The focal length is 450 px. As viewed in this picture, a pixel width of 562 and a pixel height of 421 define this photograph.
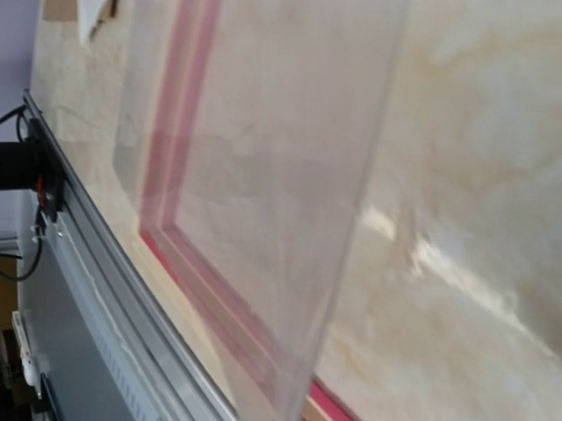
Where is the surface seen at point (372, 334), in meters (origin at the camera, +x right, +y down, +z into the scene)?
(0.036, 0.046, 0.161)

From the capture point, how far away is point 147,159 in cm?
30.2

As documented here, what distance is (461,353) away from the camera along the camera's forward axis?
133 millimetres

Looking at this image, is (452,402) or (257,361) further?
(257,361)

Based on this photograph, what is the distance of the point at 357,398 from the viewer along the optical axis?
0.168 m

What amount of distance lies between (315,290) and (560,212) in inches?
3.99

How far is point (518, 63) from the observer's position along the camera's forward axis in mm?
113

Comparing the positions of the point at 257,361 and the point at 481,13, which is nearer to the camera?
the point at 481,13

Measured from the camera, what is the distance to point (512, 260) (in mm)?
119

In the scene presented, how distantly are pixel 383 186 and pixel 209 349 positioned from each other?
0.155 meters

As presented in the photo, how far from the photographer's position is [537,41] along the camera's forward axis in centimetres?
10.8

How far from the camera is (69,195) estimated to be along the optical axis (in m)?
0.465

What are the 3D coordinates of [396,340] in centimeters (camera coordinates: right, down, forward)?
(4.2, 4.6, 15.2)

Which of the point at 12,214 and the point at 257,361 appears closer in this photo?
the point at 257,361

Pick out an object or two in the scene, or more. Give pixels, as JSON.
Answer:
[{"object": "clear pane", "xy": [263, 175]}]

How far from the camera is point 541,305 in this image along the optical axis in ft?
0.370

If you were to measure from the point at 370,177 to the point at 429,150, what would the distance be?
0.086 ft

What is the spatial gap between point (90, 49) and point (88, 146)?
93 millimetres
